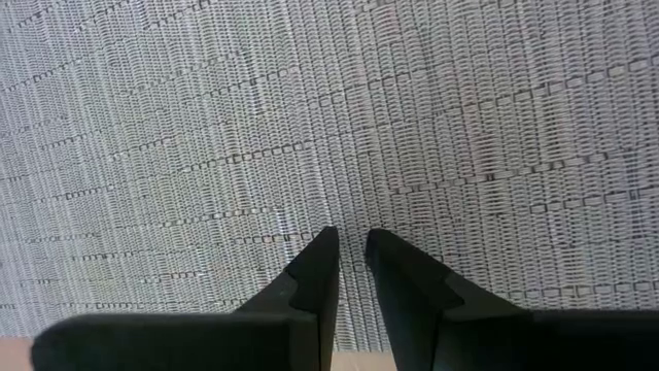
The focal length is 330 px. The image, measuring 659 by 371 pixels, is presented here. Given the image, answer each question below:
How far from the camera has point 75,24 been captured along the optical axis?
131 mm

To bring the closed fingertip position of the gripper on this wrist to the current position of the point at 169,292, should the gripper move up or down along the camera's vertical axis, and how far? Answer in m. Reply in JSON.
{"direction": "down", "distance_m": 0.024}

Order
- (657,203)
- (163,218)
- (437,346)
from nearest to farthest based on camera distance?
(437,346), (657,203), (163,218)

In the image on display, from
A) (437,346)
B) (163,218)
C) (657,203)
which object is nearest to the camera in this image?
(437,346)

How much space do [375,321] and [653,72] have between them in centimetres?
9.7

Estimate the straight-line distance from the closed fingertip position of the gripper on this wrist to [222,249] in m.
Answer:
0.051

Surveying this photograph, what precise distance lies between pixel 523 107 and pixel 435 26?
3.2 centimetres

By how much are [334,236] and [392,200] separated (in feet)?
0.066

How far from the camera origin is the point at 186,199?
12.2 centimetres

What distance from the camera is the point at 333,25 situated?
99 millimetres

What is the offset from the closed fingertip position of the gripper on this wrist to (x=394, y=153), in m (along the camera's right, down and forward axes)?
(0.008, -0.028, -0.015)

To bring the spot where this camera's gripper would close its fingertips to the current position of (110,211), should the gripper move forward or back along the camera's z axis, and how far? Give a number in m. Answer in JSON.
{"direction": "forward", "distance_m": 0.026}

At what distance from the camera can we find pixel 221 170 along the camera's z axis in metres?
0.116

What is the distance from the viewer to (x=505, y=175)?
0.087 m

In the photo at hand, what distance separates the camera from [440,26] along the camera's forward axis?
9.1 cm

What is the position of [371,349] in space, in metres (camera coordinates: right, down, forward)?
(0.014, 0.054, 0.110)

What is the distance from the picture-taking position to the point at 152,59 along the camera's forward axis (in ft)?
0.402

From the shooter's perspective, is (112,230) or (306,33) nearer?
(306,33)

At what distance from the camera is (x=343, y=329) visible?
111 mm

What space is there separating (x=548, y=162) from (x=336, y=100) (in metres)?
0.058

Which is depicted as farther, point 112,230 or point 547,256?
point 112,230

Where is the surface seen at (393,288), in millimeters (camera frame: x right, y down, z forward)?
(16, 25, 83)

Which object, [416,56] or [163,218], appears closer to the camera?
[416,56]

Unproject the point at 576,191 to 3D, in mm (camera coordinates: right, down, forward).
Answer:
(62, 1, 83)

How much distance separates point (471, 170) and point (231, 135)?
76mm

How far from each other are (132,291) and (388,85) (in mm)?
135

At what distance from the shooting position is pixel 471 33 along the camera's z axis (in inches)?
3.51
